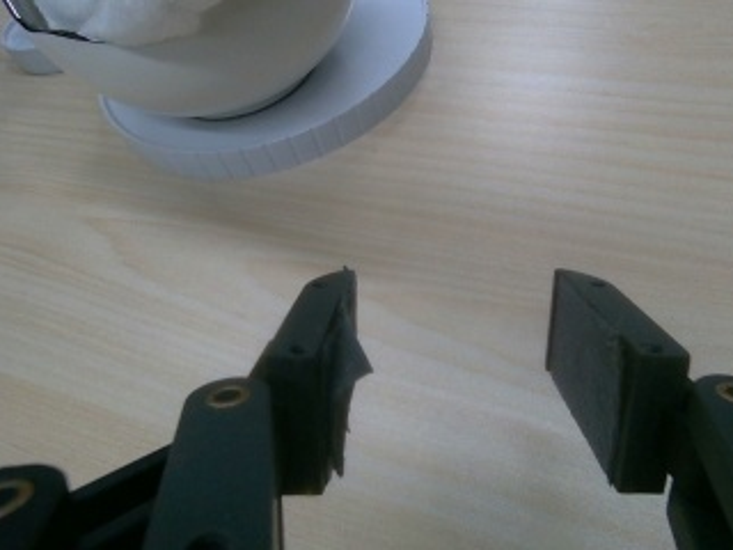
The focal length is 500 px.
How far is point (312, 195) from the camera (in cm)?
20.4
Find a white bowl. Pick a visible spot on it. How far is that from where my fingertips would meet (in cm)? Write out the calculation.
Where the fingertips would meet: at (448, 303), depth ≈ 11.2 cm
White bowl: at (216, 74), depth ≈ 17.3 cm
Ahead = object depth - fingertip depth = 17.3 - 11.2 = 6.1 cm
Right of the fingertips ≈ -7.6 cm
Down from the fingertips ≈ -7.6 cm
Distance = √(ahead² + right² + down²) = √(6.1² + (-7.6)² + (-7.6)²) = 12.4 cm
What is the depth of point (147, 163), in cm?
22.9
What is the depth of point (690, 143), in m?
0.190
